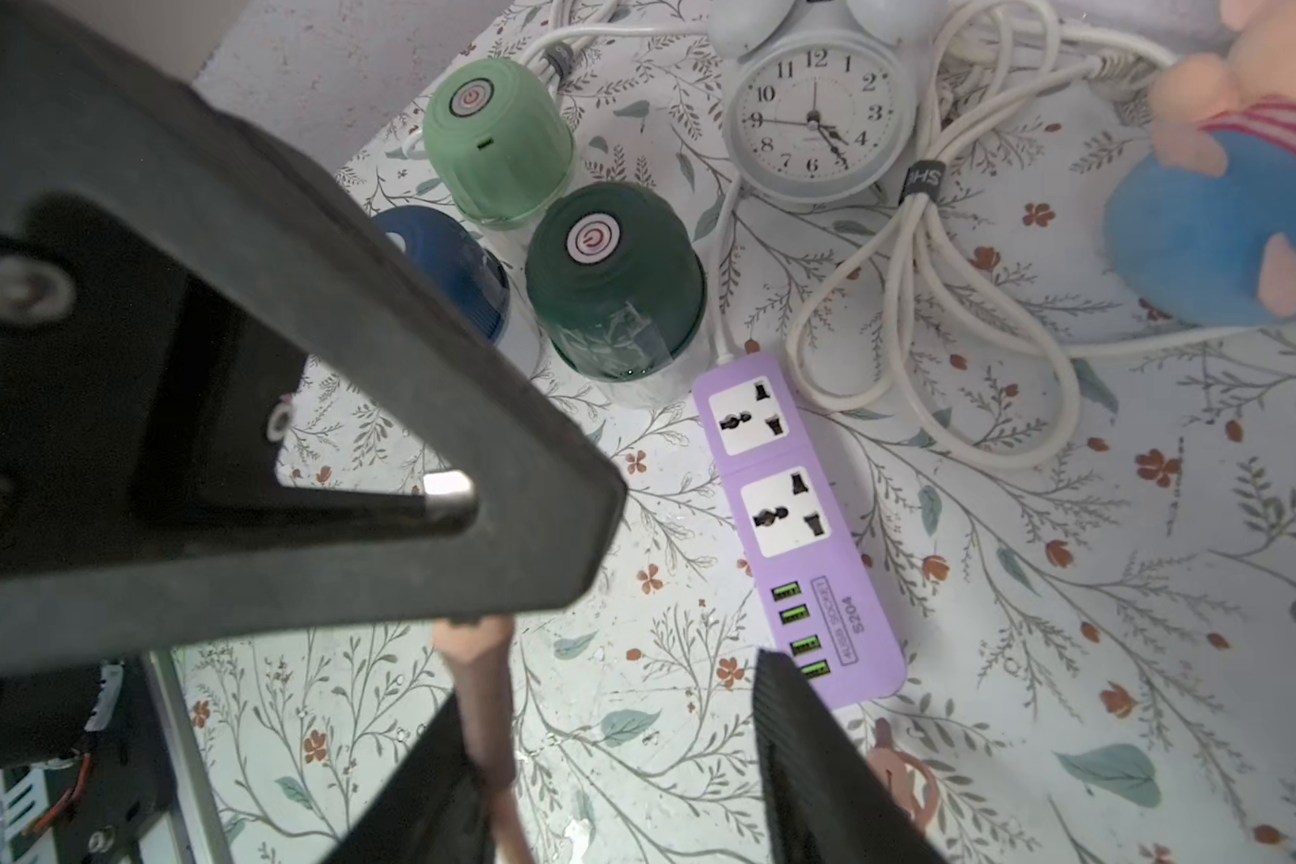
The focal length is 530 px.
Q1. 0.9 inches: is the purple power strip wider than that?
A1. yes

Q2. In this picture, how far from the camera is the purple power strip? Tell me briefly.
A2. Its depth is about 9.3 inches.

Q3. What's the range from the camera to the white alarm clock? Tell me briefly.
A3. It's about 10.1 inches away.

